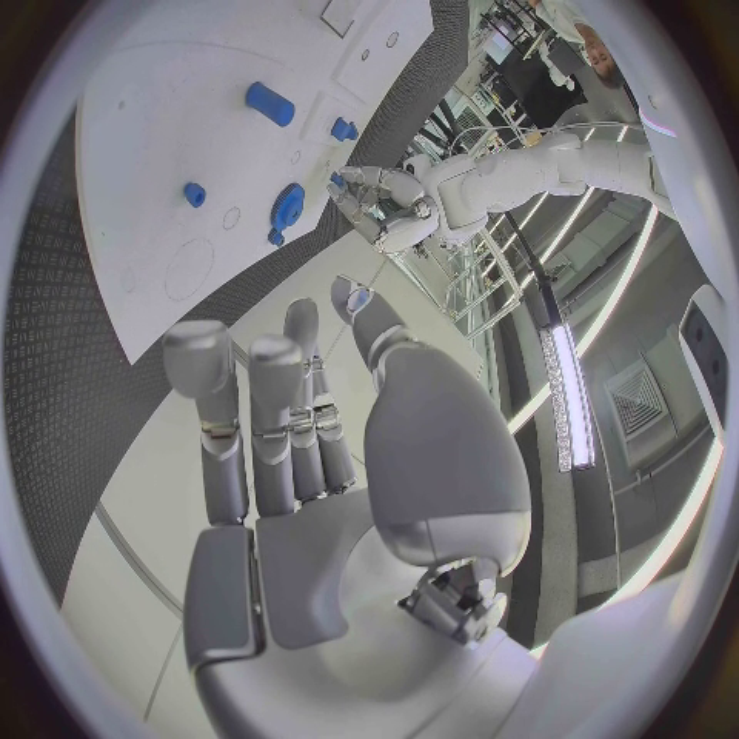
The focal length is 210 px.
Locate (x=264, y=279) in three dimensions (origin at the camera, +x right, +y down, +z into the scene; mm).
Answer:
(-193, -141, 368)

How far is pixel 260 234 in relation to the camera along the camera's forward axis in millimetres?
256

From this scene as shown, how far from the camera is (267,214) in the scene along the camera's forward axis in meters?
0.237

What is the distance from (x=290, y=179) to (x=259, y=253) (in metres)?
0.107

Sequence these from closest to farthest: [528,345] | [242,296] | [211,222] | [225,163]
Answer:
[225,163], [211,222], [242,296], [528,345]

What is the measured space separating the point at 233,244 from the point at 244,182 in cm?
7.2

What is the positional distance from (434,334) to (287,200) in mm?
1147

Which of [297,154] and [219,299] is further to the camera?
[219,299]

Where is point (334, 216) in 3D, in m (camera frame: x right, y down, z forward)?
(-0.071, -0.321, 0.487)

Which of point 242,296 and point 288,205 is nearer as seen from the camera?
point 288,205

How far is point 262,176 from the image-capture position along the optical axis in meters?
0.177

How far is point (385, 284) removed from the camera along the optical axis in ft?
3.945

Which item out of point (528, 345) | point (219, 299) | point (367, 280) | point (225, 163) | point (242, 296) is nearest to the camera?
point (225, 163)

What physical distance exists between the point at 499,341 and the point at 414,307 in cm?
194.4

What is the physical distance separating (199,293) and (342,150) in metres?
0.283

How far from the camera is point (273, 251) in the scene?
328 mm

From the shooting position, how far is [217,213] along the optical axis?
15.7 centimetres

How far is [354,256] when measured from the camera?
1.111 metres

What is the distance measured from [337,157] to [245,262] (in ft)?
0.683

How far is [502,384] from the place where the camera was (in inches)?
81.38

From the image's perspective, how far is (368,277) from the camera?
1.143 metres

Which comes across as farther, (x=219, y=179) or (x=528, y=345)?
(x=528, y=345)

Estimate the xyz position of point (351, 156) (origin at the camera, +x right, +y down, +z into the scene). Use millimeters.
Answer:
(-19, -328, 319)
